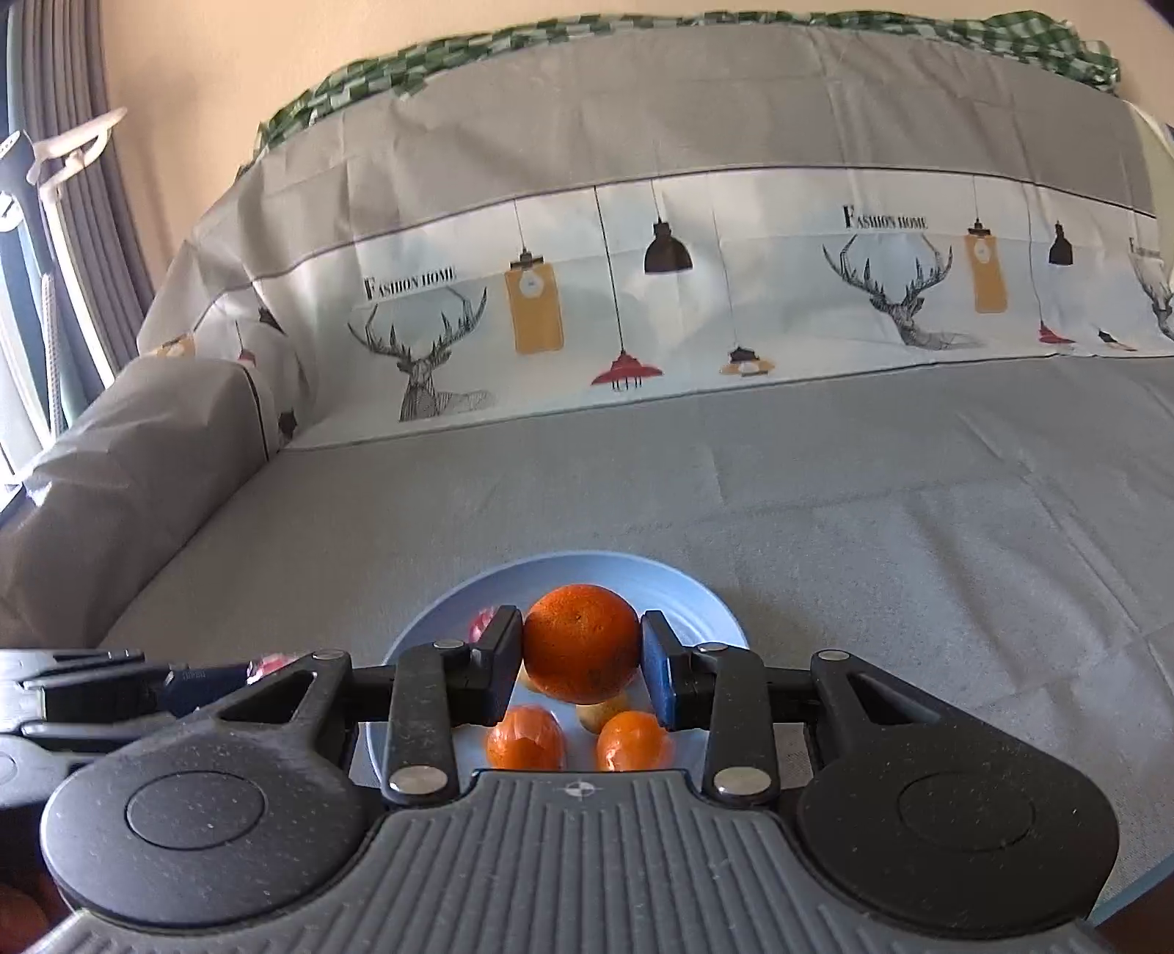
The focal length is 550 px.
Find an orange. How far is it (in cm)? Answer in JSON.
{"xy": [580, 634], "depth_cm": 12.7}
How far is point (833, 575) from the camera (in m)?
0.314
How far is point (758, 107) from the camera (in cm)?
52.4
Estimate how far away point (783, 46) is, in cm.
49.1
